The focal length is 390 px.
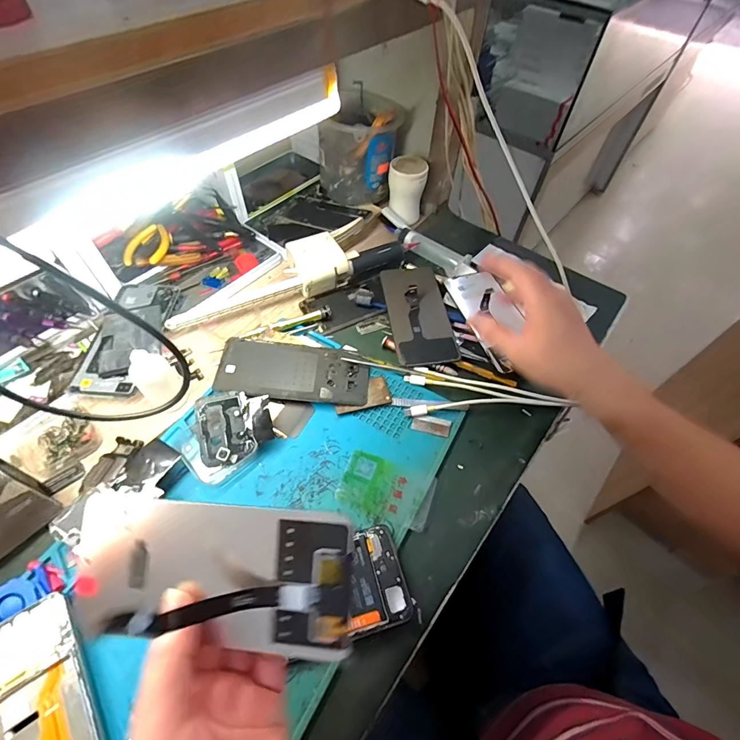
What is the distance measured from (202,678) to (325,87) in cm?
41.6

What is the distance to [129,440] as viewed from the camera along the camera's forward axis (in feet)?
1.276

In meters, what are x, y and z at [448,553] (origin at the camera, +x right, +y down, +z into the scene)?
(0.067, 0.158, 0.337)

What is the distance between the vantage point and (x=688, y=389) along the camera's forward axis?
0.989 m

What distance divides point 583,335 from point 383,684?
1.033 feet

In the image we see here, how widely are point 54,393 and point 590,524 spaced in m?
1.271

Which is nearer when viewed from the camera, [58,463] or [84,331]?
[58,463]

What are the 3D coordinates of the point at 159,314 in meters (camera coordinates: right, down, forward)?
(-0.246, -0.065, 0.457)

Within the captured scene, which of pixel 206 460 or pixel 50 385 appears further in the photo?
pixel 50 385

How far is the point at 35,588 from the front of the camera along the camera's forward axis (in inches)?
11.95

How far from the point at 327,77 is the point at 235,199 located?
0.919 feet

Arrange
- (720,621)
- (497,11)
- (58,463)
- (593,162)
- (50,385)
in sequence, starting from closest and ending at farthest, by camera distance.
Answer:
1. (58,463)
2. (50,385)
3. (720,621)
4. (497,11)
5. (593,162)

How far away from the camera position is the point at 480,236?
597mm

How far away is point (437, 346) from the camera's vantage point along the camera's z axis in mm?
457

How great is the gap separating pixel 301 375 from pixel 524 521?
17.07 inches

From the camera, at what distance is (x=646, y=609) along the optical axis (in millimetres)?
1002

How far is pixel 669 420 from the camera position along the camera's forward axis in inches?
12.72

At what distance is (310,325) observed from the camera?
1.554ft

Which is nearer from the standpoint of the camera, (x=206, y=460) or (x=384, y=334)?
(x=206, y=460)

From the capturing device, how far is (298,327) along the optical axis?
47.2 cm

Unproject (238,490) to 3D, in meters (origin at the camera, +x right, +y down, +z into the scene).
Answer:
(-0.123, 0.112, 0.364)

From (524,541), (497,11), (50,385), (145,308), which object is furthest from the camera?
(497,11)

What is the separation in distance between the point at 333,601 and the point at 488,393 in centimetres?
27.9
